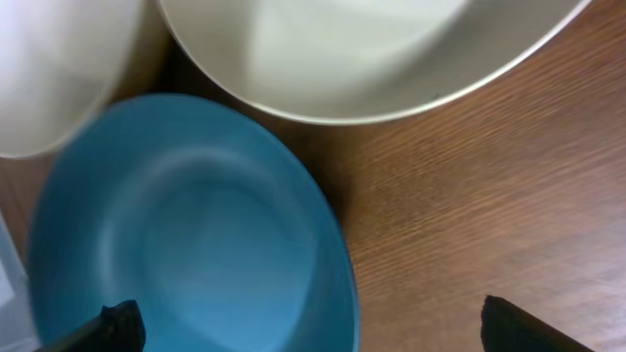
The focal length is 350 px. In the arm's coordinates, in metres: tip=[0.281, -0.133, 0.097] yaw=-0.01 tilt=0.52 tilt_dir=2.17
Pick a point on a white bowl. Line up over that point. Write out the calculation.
White bowl: pixel (332, 62)
Spot straight below the gripper: (363, 253)
Error right in the image ≈ -0.017 m
Error up in the image ≈ 0.107 m
Image right, in the arm's axes = (cos(yaw), sin(yaw)) = (cos(-0.01), sin(-0.01)) = (1.000, -0.010)
Image up, in the arm's axes = (-sin(yaw), cos(yaw)) = (0.010, 1.000)
Move = error right * image right + error up * image up = -0.017 * (1.000, -0.010) + 0.107 * (0.010, 1.000) = (-0.016, 0.107) m
New position = tip + move = (0.281, -0.133) + (-0.016, 0.107) = (0.265, -0.026) m
Length of the move = sqrt((-0.016)^2 + 0.107^2) = 0.108 m
Lined up already (within 0.02 m)? 0.108 >= 0.02, so no
